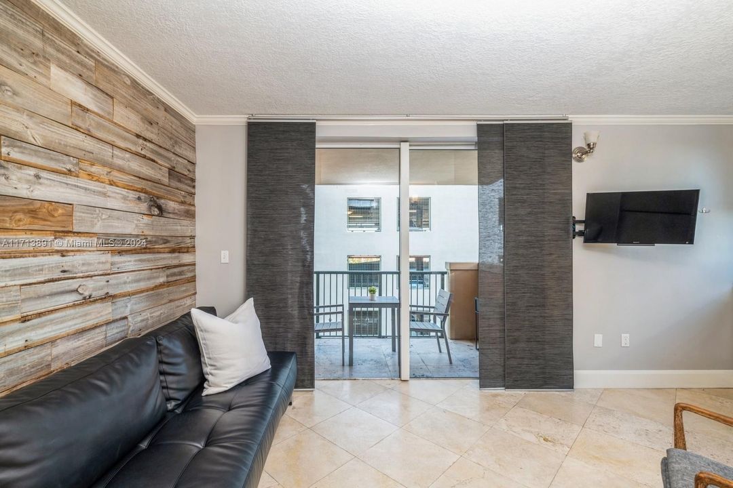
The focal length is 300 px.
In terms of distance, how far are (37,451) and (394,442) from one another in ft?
5.82

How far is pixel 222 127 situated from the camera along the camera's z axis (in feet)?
9.22

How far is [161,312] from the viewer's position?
2.28 metres

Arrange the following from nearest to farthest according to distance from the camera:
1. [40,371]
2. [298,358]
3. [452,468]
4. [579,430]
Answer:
[40,371] < [452,468] < [579,430] < [298,358]

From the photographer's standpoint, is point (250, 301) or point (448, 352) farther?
point (448, 352)

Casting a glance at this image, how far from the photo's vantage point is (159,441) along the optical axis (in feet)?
4.68

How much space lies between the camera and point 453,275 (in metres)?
3.13

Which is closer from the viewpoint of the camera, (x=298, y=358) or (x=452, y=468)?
(x=452, y=468)

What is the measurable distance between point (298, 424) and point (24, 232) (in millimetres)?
1948

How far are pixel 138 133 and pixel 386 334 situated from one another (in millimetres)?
2665

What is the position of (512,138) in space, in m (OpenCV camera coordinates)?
(1.34, -0.97, 2.79)

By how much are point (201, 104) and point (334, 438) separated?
2813mm

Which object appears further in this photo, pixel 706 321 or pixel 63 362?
pixel 706 321

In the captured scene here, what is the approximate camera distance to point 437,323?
3141 millimetres

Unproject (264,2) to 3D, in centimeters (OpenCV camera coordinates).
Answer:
(-49, -117, 146)

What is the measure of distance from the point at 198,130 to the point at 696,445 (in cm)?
456

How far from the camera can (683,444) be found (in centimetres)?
136

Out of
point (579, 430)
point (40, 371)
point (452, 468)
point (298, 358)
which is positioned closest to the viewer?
point (40, 371)

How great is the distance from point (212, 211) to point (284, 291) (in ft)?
3.31

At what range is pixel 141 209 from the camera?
2.07 metres

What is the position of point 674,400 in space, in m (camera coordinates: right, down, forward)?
(2.64, 1.34, 2.60)

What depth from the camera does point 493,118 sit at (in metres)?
2.80

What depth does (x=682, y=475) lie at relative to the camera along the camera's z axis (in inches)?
46.8
